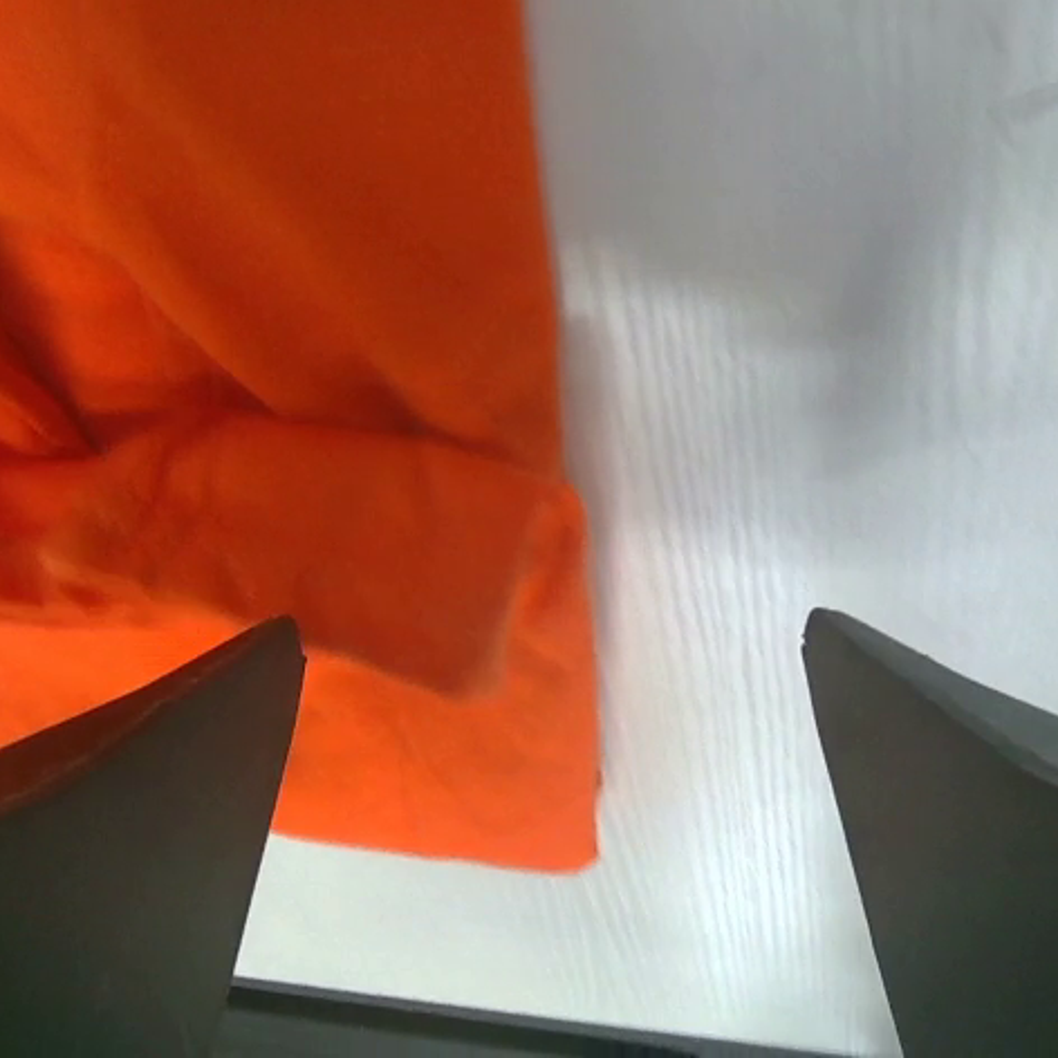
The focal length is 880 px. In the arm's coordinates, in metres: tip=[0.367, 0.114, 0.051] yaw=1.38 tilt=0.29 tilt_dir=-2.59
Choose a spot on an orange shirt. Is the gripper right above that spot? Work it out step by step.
Orange shirt: pixel (200, 308)
Spot straight below the gripper: (577, 534)
Gap right in the image ~ -0.063 m
Gap up in the image ~ 0.045 m
Image right, in the arm's axes = (cos(yaw), sin(yaw)) = (cos(1.38), sin(1.38)) = (0.190, 0.982)
Image up, in the arm's axes = (-sin(yaw), cos(yaw)) = (-0.982, 0.190)
Move = gap right * image right + gap up * image up = -0.063 * (0.190, 0.982) + 0.045 * (-0.982, 0.190) = (-0.056, -0.053) m
Goal = tip + move = (0.367, 0.114) + (-0.056, -0.053) = (0.311, 0.061) m
Distance to move = sqrt((-0.056)**2 + (-0.053)**2) = 0.077 m
Lined up (within 0.02 m)? 0.077 >= 0.02, so no
